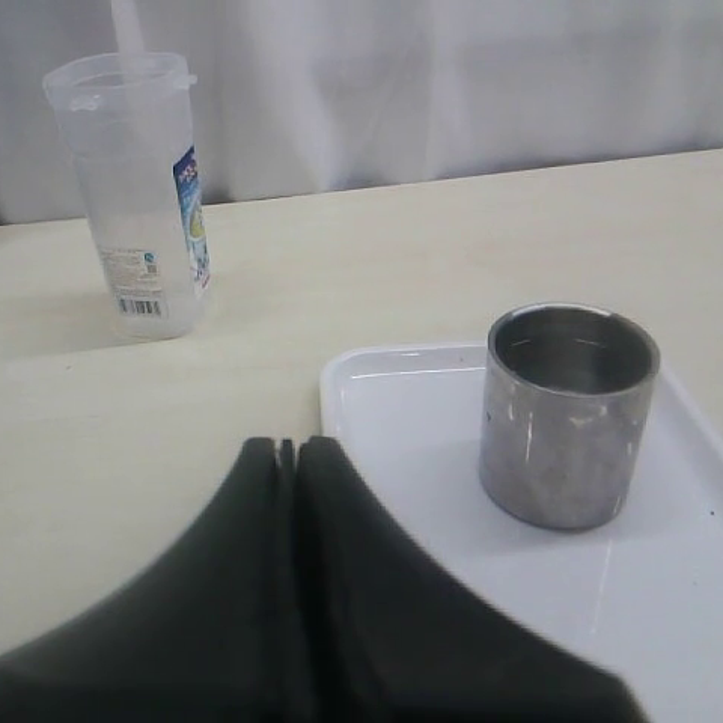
- To set a sponge in the opposite half of the image from the part of the white tray seen at 666,604, should the robot put it in the left or right half?
- Left
- Would pulling the brushed-steel cup to the left bring it closer to the centre of the photo?
- Yes
- Measuring x from the photo's centre, increasing to the left, is the brushed-steel cup's horizontal error negative or positive?
- Negative
